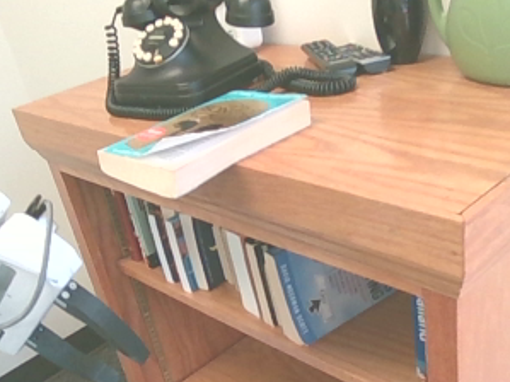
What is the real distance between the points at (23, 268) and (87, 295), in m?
0.065
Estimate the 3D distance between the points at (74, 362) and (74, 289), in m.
0.114
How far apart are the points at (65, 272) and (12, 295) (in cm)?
7.7
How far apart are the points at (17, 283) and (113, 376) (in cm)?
15.6
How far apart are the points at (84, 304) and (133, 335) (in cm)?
5.5
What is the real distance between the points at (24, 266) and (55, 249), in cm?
2.9
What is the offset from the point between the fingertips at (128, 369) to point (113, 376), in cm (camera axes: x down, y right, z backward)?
1.1, -2.4, -3.1
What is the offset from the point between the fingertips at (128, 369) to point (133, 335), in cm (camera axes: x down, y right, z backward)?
-3.7, 1.4, 3.8
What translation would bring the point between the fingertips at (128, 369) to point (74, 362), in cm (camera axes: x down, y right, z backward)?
-0.5, -5.9, -1.4
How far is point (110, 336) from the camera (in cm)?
61.9
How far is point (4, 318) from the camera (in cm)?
65.3
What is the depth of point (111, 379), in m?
0.702
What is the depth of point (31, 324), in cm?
64.3
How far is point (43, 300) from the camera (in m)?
0.600
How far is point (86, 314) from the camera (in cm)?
60.9
